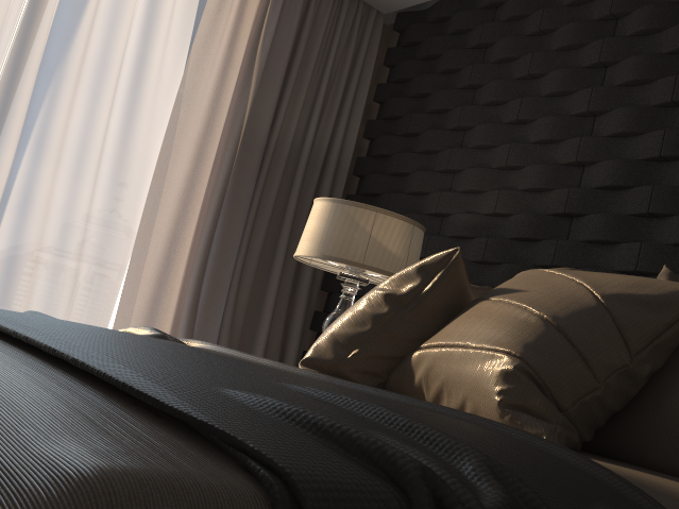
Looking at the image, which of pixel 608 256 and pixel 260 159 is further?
pixel 260 159

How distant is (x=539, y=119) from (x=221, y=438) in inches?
117

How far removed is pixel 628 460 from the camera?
1896 millimetres

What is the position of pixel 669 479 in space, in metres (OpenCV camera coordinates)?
(0.56, 0.39, 1.56)

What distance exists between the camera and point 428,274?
84.4 inches

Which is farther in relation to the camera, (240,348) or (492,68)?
(240,348)

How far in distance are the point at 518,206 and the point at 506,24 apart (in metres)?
0.93

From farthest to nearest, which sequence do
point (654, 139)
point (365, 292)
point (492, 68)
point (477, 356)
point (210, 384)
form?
point (365, 292) > point (492, 68) > point (654, 139) > point (477, 356) > point (210, 384)

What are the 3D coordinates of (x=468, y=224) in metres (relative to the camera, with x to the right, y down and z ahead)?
(0.52, -0.12, 3.80)

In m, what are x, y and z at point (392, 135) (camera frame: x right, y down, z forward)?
(0.26, -0.58, 4.52)

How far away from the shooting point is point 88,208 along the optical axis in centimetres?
406

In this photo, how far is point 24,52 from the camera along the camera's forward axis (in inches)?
150

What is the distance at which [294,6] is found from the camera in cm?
456

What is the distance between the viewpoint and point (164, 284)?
4221 mm

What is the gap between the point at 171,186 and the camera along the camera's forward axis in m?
4.25

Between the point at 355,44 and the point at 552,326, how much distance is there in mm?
3230

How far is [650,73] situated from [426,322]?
1.56 metres

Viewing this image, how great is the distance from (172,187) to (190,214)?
0.14 m

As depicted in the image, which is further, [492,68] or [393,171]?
[393,171]

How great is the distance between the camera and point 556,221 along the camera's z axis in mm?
3393

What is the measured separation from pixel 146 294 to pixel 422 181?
1299 millimetres

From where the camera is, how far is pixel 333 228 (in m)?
3.34

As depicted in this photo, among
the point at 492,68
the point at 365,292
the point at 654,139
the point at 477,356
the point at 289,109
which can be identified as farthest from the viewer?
the point at 289,109
